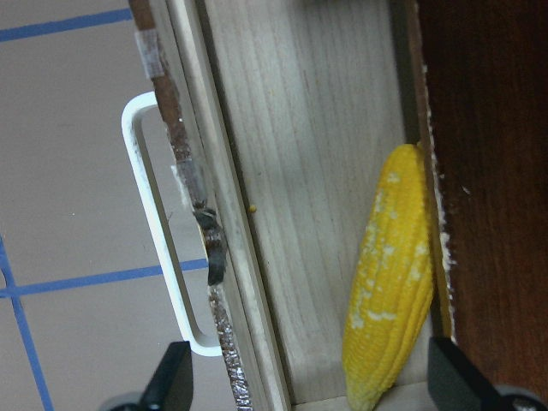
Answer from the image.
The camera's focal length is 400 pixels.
Relative to my fingers, the white handle is on my left.
Moving straight along its axis, the tool tip reaches the level of the white handle after 88 mm.
